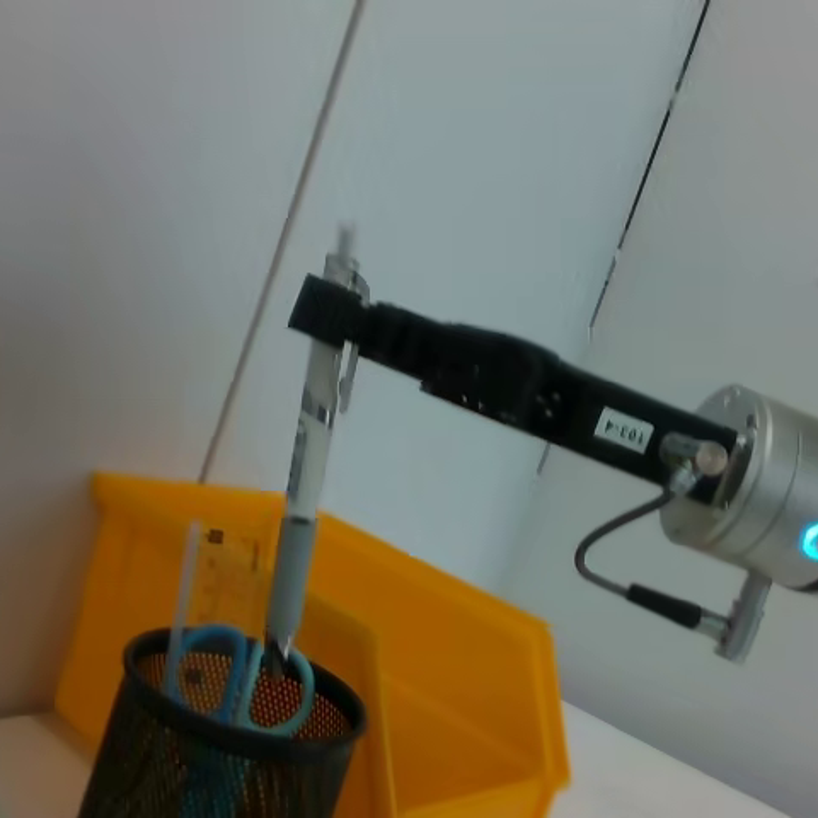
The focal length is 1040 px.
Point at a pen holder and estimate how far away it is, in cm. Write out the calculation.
Position in the image: (171, 762)
Edges: (110, 720), (344, 775)
Apparent size = √((344 - 110)² + (775 - 720)²) = 240 px
Real size ≈ 7.4 cm
Distance = focal length × real size / apparent size = 1040 × 7.4 / 240 = 32.1 cm
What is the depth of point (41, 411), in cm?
45.8
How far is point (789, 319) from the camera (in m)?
0.777
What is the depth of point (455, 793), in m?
0.490
